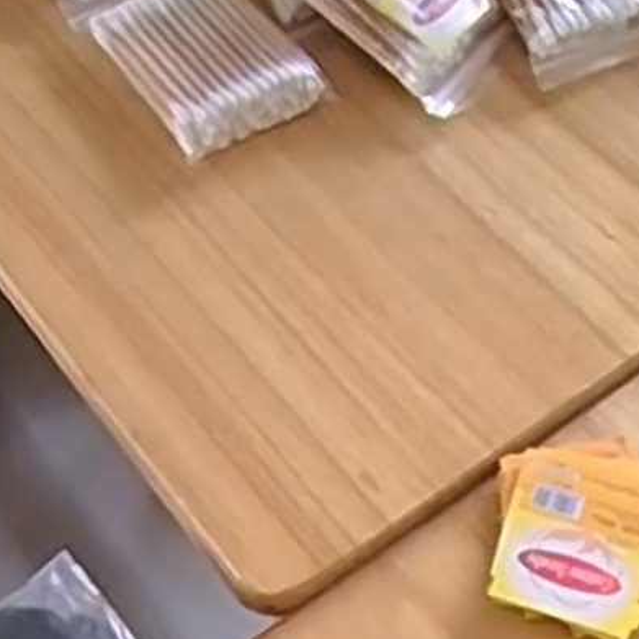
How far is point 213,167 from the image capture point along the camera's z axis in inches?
17.89

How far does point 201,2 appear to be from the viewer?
19.12 inches

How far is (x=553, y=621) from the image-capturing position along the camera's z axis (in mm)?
347

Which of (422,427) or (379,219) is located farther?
(379,219)

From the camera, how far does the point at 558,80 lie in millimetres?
466

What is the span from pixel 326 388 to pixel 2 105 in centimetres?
16.8

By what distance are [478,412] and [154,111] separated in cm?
16.2

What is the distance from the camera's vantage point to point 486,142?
0.45 meters

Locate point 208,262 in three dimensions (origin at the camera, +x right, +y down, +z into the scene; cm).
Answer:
(-3.7, -1.9, 43.1)

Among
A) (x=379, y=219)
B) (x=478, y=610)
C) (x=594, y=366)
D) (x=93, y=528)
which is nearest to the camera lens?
(x=478, y=610)

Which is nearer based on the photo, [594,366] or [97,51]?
[594,366]

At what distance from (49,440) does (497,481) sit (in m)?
0.66

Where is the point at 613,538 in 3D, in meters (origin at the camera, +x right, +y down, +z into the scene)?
(0.083, 0.062, 0.353)

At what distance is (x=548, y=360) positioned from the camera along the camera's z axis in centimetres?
39.6

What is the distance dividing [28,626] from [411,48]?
0.24 metres

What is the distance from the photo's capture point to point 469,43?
469mm

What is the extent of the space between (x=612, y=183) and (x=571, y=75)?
51 mm

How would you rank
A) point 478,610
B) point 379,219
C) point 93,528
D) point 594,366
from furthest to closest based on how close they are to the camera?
point 93,528 → point 379,219 → point 594,366 → point 478,610

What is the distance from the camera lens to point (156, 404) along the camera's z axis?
0.40m

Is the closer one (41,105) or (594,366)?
(594,366)

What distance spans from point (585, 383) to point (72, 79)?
22.0cm

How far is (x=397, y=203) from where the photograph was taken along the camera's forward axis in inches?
17.37

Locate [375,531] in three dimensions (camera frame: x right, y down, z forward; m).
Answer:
(0.016, 0.061, 0.363)
